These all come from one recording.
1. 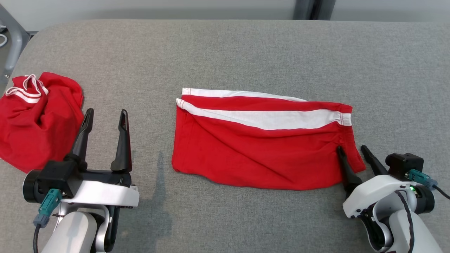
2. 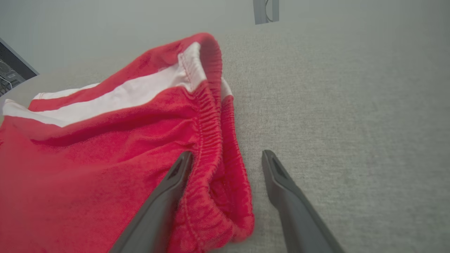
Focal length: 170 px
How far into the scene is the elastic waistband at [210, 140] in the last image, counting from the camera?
About 9.9 centimetres from the camera.
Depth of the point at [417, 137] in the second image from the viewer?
Its depth is about 9.1 centimetres.
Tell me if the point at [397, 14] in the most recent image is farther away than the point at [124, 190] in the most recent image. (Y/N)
Y
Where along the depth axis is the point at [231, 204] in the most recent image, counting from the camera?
About 9.2 centimetres from the camera.
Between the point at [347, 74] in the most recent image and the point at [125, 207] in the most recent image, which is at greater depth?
Probably the point at [347, 74] in the most recent image.
